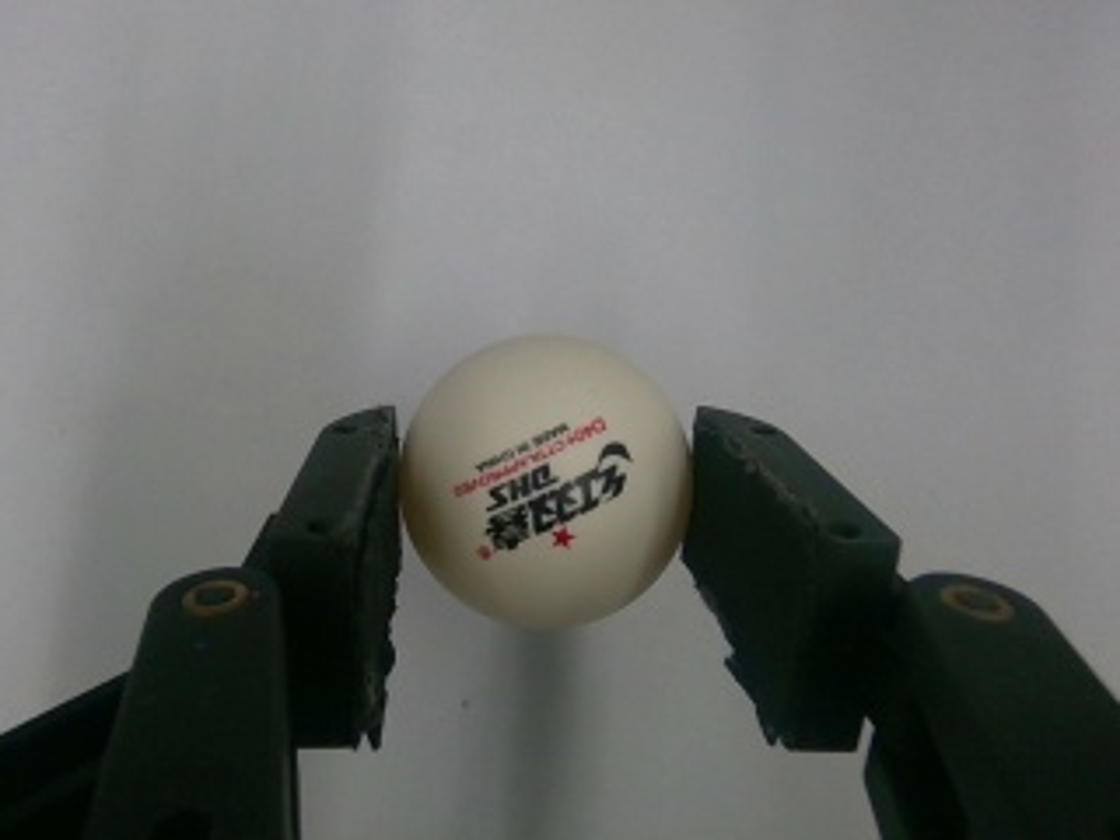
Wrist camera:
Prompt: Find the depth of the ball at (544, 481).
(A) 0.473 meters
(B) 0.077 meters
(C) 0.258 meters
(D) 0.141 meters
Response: B

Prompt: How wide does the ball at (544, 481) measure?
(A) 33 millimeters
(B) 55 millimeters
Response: A

